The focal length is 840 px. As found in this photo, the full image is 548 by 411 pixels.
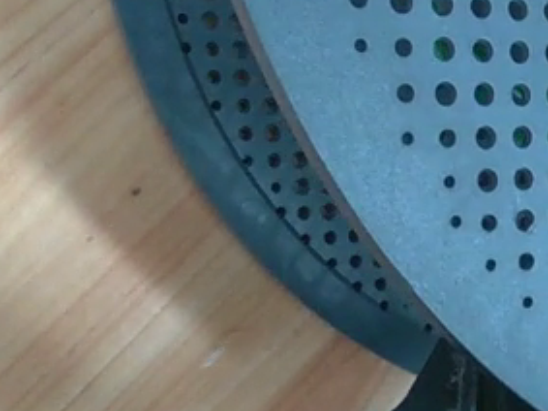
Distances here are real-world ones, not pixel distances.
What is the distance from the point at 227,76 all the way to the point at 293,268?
0.034m

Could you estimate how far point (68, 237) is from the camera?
143 mm

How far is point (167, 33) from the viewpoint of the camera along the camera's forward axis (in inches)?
5.56

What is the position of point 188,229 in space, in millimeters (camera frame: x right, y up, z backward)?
(-13, -4, -148)

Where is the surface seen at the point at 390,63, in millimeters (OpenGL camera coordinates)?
(12, 15, -89)

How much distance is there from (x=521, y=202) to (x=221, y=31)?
0.066m

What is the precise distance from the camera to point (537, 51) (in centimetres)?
9.4

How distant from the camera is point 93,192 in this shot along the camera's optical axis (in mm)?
144

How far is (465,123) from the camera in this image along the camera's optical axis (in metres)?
0.091

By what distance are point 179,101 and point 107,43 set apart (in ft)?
0.048

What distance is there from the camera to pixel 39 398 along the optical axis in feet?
0.467

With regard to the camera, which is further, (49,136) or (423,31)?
(49,136)

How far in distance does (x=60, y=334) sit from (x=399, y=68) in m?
0.079

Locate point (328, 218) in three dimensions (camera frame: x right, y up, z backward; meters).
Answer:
(0.010, -0.002, -0.145)

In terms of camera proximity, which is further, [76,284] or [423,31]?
[76,284]

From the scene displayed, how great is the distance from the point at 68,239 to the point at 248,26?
0.224 feet

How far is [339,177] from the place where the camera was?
0.087m

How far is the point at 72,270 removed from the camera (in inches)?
5.65

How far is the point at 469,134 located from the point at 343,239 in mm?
56

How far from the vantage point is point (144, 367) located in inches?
5.76
